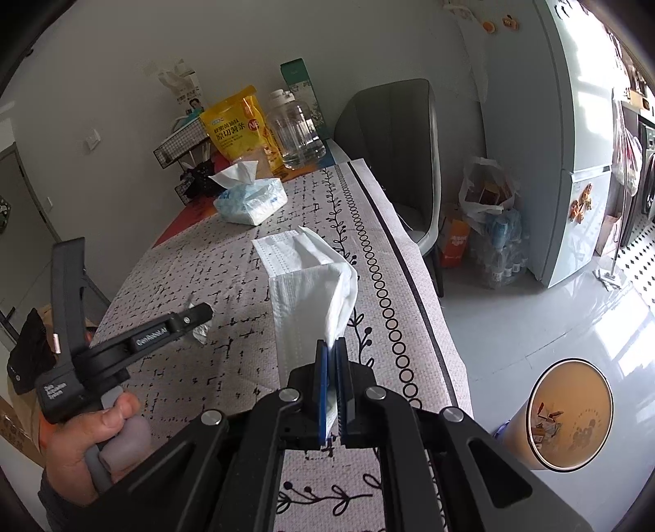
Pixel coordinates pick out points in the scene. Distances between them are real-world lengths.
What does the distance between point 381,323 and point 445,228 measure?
40.43 inches

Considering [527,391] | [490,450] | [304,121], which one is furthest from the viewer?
[527,391]

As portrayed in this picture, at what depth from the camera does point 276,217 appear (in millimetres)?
421

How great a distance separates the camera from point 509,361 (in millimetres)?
726

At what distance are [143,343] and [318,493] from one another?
0.141m

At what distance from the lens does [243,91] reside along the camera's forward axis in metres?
0.523

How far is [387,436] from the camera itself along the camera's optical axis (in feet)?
0.193

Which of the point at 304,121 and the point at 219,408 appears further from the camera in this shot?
the point at 304,121

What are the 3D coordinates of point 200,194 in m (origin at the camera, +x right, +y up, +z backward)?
(-0.511, 0.347, -0.881)

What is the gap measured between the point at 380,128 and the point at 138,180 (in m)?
1.102

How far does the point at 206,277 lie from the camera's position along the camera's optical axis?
357mm

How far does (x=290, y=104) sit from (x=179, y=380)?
63.7cm

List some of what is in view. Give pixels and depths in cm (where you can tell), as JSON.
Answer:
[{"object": "orange bin", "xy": [571, 413]}, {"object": "white face mask", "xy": [305, 282], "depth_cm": 14.8}, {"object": "floor", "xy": [573, 319]}]

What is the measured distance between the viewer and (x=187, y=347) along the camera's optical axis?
255 mm

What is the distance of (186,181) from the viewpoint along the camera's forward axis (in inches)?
33.04

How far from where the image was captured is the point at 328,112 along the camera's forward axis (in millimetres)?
848

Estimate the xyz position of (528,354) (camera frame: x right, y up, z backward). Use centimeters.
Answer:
(77.2, -28.2, -70.4)

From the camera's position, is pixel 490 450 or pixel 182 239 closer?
pixel 490 450
